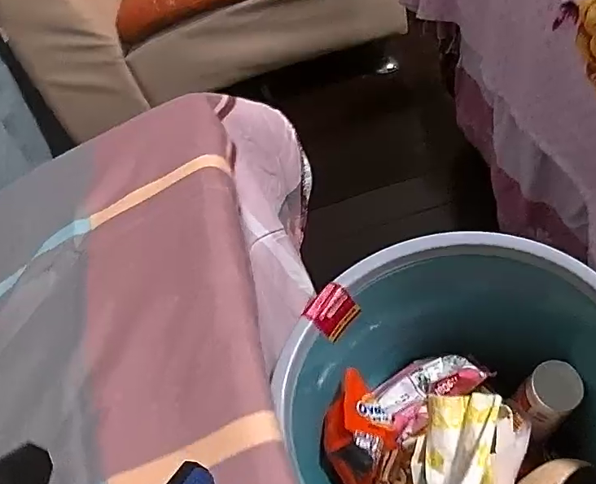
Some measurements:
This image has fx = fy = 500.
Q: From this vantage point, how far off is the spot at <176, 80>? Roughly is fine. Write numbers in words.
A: one thousand one hundred twenty-eight millimetres
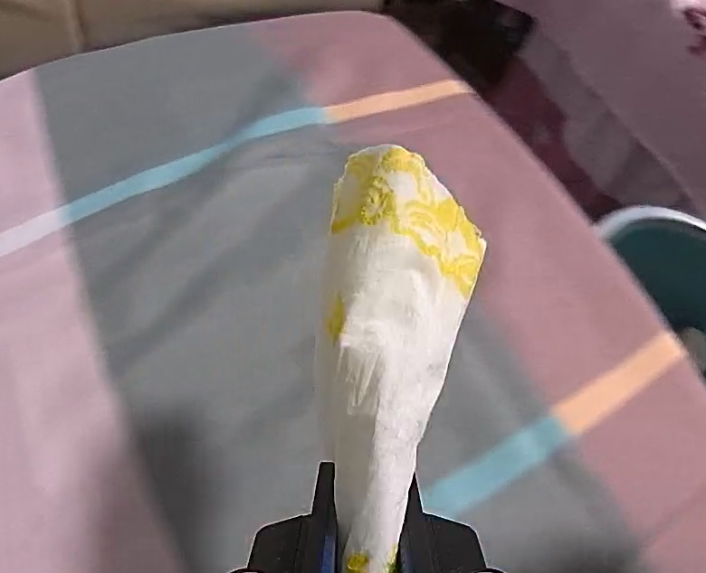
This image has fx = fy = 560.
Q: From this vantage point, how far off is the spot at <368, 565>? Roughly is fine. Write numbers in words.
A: eighty-three millimetres
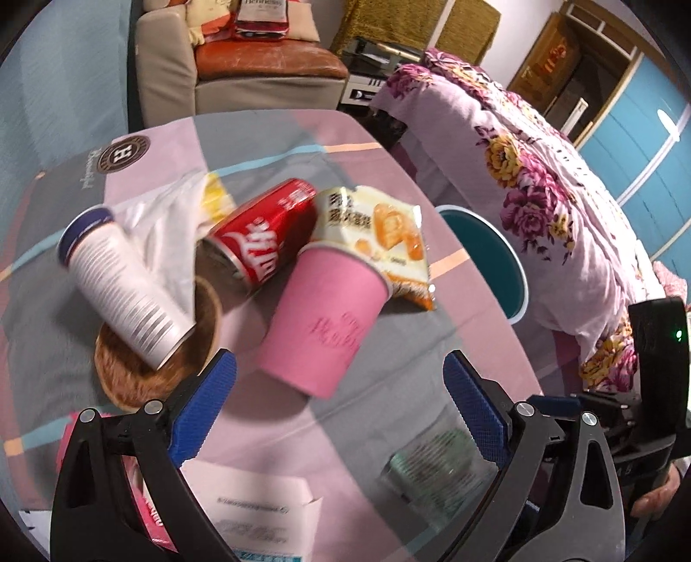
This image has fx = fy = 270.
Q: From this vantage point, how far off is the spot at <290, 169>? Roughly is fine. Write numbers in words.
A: two hundred eighty-four millimetres
